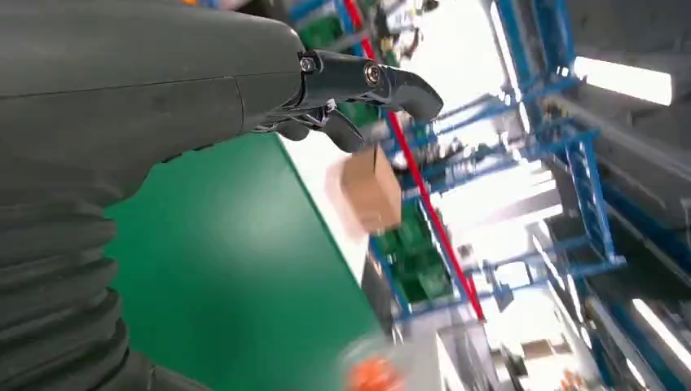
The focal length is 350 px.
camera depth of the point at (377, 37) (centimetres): 338.7
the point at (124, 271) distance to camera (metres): 0.362
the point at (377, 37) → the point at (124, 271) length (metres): 3.473
